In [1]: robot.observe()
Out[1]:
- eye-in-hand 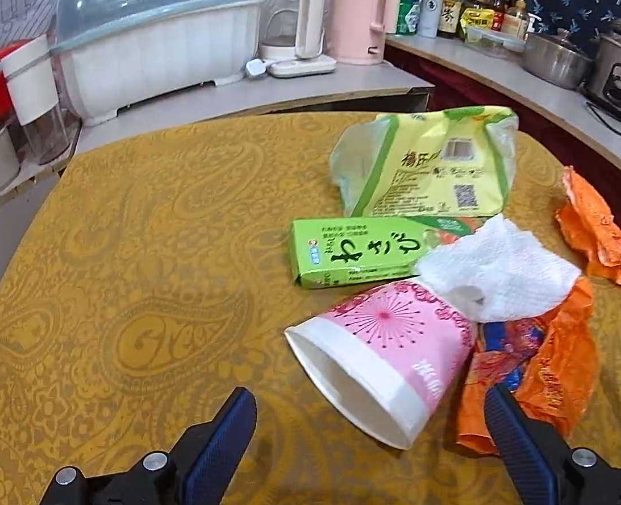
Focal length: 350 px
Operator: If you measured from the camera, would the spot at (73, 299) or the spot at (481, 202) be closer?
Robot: Looking at the spot at (73, 299) and the spot at (481, 202), what sits nearer the lens is the spot at (73, 299).
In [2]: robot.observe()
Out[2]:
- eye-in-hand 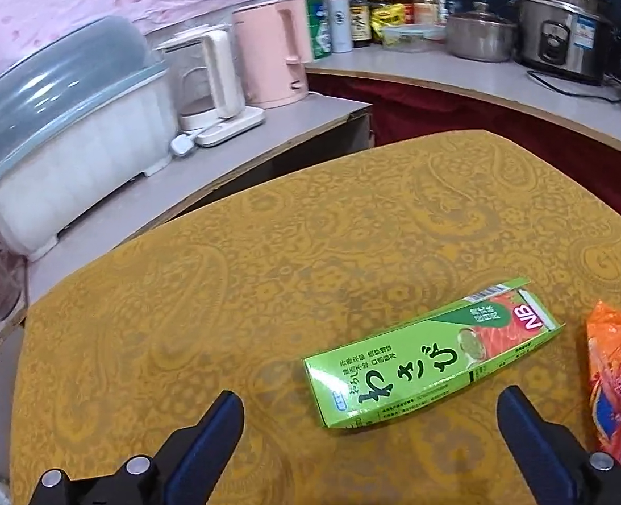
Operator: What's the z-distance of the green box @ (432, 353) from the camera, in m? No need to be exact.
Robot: The image puts the green box @ (432, 353) at a depth of 0.18 metres.
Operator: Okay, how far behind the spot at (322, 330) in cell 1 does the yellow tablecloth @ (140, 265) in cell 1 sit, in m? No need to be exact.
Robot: Seen from the camera, the yellow tablecloth @ (140, 265) in cell 1 lies further off than the spot at (322, 330) in cell 1 by about 0.09 metres.
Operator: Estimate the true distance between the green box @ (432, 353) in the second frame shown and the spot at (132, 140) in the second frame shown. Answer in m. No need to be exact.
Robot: In the real scene, the green box @ (432, 353) in the second frame shown and the spot at (132, 140) in the second frame shown are separated by 0.55 metres, point to point.
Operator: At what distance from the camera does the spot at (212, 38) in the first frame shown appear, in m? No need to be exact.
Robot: The camera depth at the spot at (212, 38) in the first frame shown is 0.52 metres.
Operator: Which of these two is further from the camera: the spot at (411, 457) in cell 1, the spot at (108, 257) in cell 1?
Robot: Looking at the spot at (411, 457) in cell 1 and the spot at (108, 257) in cell 1, the one further back is the spot at (108, 257) in cell 1.
